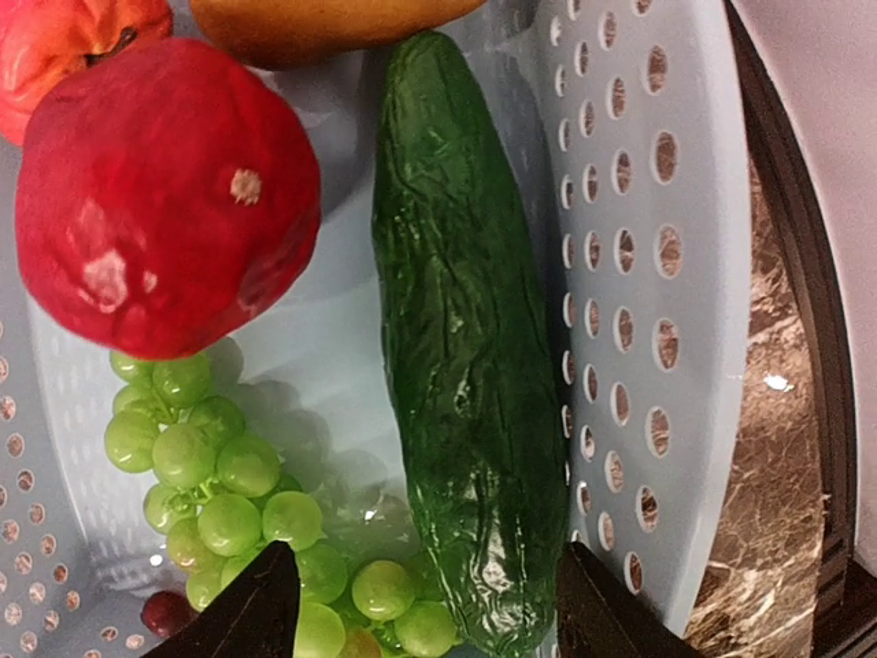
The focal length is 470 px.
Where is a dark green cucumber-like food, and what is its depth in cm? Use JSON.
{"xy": [470, 373], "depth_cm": 9.9}
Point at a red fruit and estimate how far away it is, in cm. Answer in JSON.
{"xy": [92, 26], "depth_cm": 8.2}
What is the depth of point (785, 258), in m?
0.133
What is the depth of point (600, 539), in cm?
9.1
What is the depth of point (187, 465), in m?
0.118
